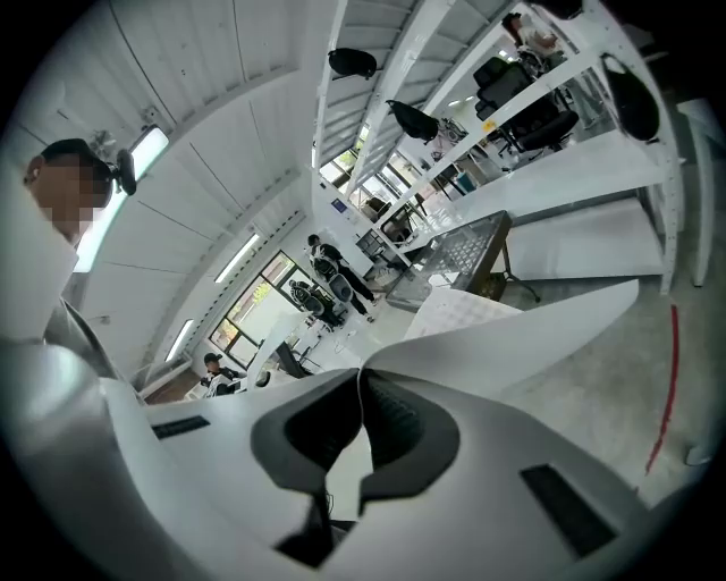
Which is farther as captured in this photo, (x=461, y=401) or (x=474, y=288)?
(x=474, y=288)

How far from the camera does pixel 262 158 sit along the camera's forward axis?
1.736 meters

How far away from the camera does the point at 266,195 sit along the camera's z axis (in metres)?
2.338

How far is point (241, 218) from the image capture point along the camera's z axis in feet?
7.359

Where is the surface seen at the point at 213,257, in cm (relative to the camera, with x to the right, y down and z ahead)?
(-234.6, -45.8, 215.5)

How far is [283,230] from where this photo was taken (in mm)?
3585

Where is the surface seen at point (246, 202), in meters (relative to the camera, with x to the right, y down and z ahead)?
(-1.780, -1.272, 2.152)

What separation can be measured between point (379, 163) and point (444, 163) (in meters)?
0.966

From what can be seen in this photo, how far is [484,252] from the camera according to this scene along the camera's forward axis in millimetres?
571

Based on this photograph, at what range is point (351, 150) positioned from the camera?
157.3 cm

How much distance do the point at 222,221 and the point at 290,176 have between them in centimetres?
129.9

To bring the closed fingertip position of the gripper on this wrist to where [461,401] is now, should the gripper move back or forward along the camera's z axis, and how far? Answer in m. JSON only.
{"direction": "back", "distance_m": 0.047}

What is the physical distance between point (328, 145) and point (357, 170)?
1.526 ft

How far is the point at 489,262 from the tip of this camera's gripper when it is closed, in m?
0.681

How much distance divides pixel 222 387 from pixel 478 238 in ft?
3.217

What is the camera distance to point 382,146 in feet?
3.685

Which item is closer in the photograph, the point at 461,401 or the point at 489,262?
the point at 461,401

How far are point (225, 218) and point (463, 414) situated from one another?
3.001m

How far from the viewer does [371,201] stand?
4.124 metres

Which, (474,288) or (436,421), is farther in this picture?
(474,288)

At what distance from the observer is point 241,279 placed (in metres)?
3.360

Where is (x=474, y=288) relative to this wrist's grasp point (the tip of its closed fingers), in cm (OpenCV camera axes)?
(39.9, -4.4, 44.0)

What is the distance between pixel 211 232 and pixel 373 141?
8.166ft

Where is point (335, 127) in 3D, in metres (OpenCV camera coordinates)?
(-0.230, -1.264, 1.066)
